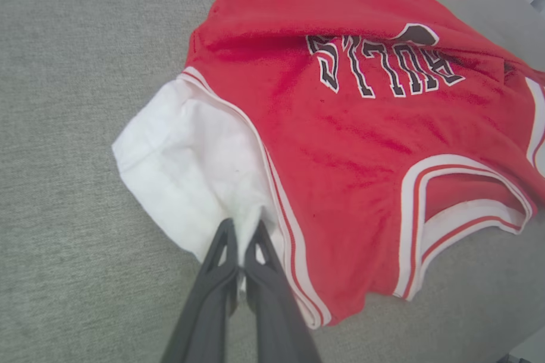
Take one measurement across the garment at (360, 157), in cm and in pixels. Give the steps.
Real span ≈ 24.1 cm
Opposite edges: (191, 36), (469, 235)
Span in pixels = √((469 − 191)² + (235 − 36)²) = 342 px
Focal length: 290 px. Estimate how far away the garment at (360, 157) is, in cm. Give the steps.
Distance from the camera = focal length × real span / span in pixels = 290 × 24.1 / 342 = 20.4 cm
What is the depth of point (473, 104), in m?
0.25
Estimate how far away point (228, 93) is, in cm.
19.0
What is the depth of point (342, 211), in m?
0.18
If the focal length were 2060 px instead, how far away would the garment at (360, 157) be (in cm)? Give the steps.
Distance from the camera = focal length × real span / span in pixels = 2060 × 24.1 / 342 = 145.2 cm
